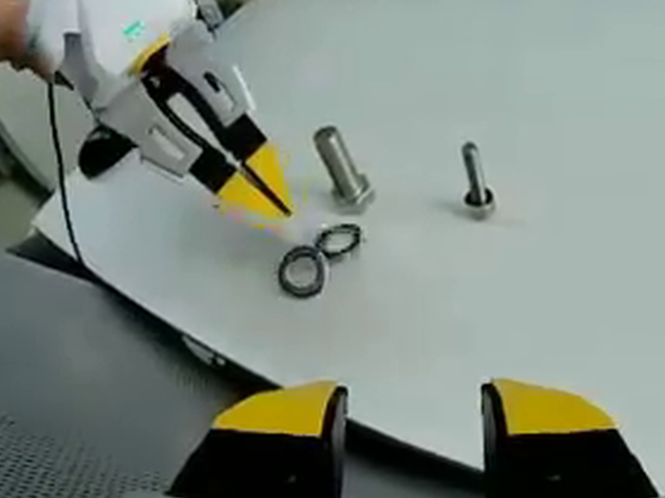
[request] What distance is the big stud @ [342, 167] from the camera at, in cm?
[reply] 34.3 cm
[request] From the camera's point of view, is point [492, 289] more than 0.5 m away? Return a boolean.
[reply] False
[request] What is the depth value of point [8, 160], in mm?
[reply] 2329 mm
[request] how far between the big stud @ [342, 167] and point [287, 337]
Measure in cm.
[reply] 12.0 cm
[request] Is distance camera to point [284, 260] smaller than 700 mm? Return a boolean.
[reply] True
